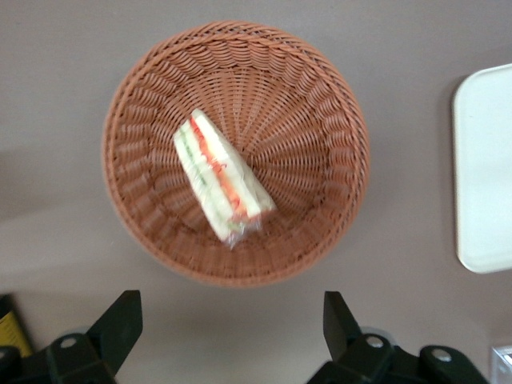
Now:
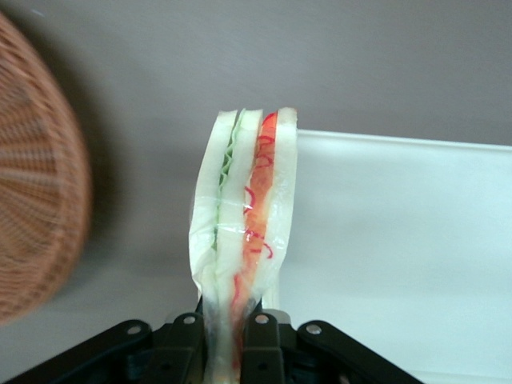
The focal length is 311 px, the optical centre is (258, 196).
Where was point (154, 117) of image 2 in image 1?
[376, 91]
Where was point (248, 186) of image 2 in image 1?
out of view
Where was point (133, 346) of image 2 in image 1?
on the gripper
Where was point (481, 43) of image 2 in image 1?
out of view
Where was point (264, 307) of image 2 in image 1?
on the gripper
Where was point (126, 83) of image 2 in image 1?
[353, 73]
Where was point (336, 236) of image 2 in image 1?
out of view
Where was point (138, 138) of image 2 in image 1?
[366, 110]
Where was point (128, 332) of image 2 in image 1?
on the gripper
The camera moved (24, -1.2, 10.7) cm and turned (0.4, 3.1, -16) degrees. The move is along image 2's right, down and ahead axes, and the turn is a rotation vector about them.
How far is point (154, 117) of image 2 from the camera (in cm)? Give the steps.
In image 1: (376, 91)
Lens distortion: small
Without the rotation = (376, 91) rotated by (-0.4, -3.1, 16) degrees = (380, 129)
Parallax in x = 380 − 154 = 226 px
Pixels from centre = 380 − 258 = 122 px
Depth = (focal length × move right − pixels from centre × move ahead) / parallax = (311 × 24 − 122 × 10.7) / 226 = (7464 − 1305.4) / 226 = 6158.6 / 226 = 27.3 cm
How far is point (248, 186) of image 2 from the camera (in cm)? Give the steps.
In image 1: out of view, so can't triangulate
Depth by eye ≈ 15.1 cm
